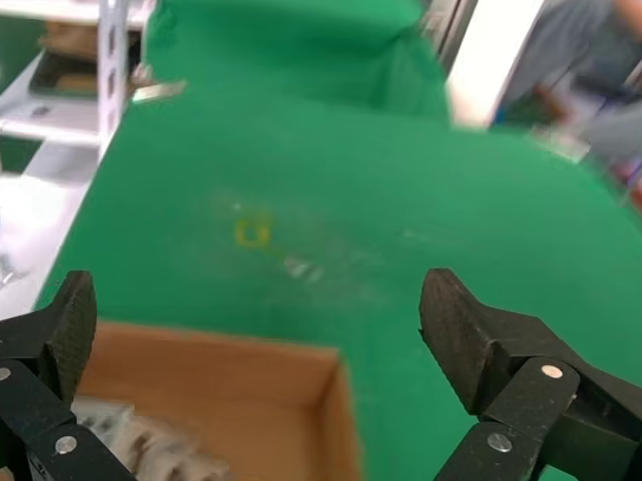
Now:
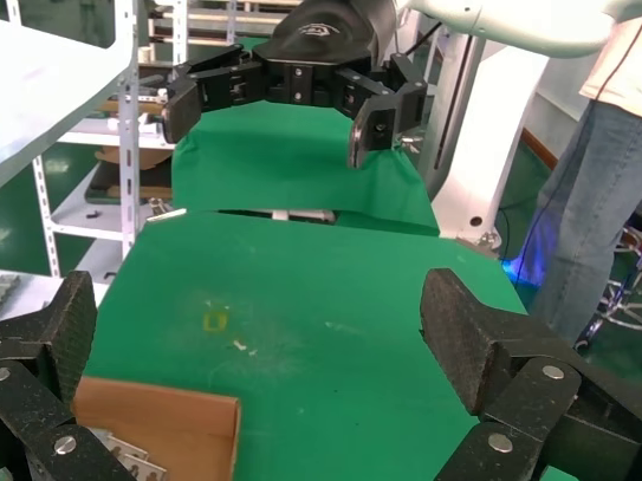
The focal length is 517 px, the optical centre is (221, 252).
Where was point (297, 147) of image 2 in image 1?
[301, 23]
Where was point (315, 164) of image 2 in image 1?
[320, 47]
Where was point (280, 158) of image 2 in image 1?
[280, 38]
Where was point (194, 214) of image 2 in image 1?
[192, 94]
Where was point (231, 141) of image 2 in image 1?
[220, 12]
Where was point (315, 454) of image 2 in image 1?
[443, 426]
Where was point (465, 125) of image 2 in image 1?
[472, 17]
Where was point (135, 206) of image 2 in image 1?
[120, 69]
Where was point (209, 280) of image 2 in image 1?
[234, 175]
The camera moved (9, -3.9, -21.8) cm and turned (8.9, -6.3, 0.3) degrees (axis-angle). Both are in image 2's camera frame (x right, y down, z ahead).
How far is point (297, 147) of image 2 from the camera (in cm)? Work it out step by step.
Same point in image 1: (301, 23)
Lens distortion: small
Corrected for the turn = (301, 23) rotated by (-8.9, 6.3, -0.3) degrees = (354, 109)
Disparity in x = 354 − 297 = 57 px
Pixels from centre = 354 − 221 = 133 px
Depth = (focal length × move right − pixels from centre × move ahead) ÷ disparity = (517 × 9 − 133 × (-21.8)) ÷ 57 = (4653 − (-2899.4)) ÷ 57 = 7552.4 ÷ 57 = 132.5 cm
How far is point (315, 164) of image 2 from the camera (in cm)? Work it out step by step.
Same point in image 1: (320, 47)
Lens distortion: small
Corrected for the turn = (320, 47) rotated by (-8.9, 6.3, -0.3) degrees = (373, 131)
Disparity in x = 373 − 315 = 58 px
Pixels from centre = 373 − 221 = 152 px
Depth = (focal length × move right − pixels from centre × move ahead) ÷ disparity = (517 × 9 − 152 × (-21.8)) ÷ 58 = (4653 − (-3313.6)) ÷ 58 = 7966.6 ÷ 58 = 137.4 cm
